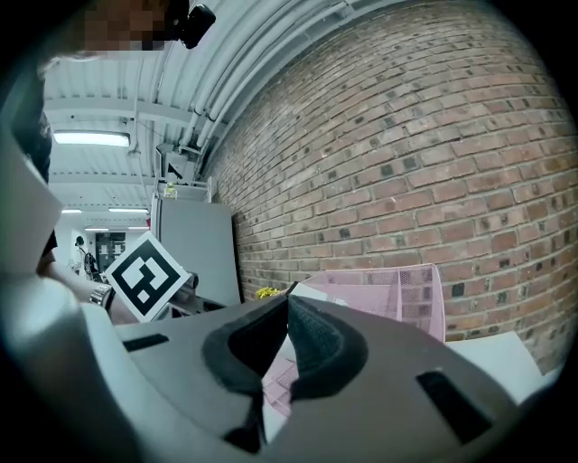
As for the spot at pixel 250,223 and the spot at pixel 302,204, the farther away is the spot at pixel 250,223.
Of the spot at pixel 291,278 and the spot at pixel 269,145, the more distant from the viewpoint is the spot at pixel 269,145.
The distance from the camera to the spot at pixel 247,110 exceeds that to the spot at pixel 373,115 by 638mm.
The distance from the camera to the spot at pixel 260,235 is 836mm.
distance from the spot at pixel 373,115 to the spot at pixel 269,145 is roughly 607mm
The spot at pixel 247,110 and the spot at pixel 260,235 sit about 1184mm from each other.
The distance from the spot at pixel 250,223 to the spot at pixel 291,278 is 470mm.
